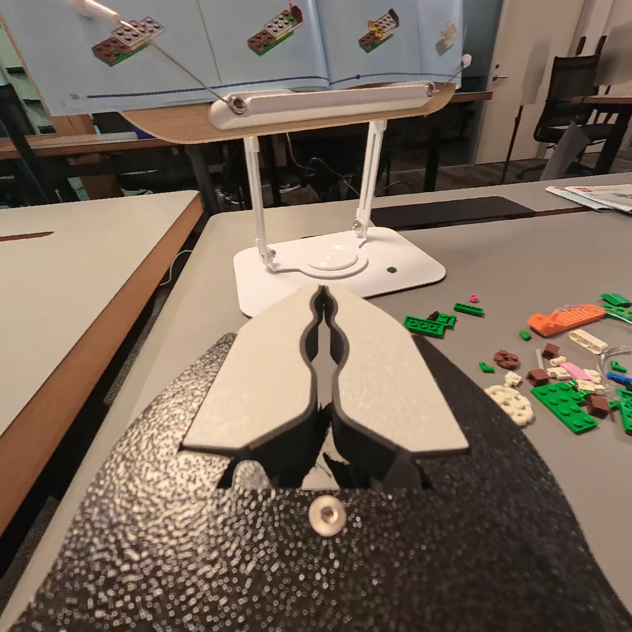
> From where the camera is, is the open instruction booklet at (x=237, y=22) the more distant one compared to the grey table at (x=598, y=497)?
yes
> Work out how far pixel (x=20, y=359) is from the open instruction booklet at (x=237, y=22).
25.7 centimeters
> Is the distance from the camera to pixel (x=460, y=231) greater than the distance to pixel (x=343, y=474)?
yes
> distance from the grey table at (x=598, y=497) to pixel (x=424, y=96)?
32.1 centimeters
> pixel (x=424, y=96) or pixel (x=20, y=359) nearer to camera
pixel (x=20, y=359)
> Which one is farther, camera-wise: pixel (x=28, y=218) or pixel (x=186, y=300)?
pixel (x=28, y=218)
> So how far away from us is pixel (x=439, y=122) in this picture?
147.2 centimeters
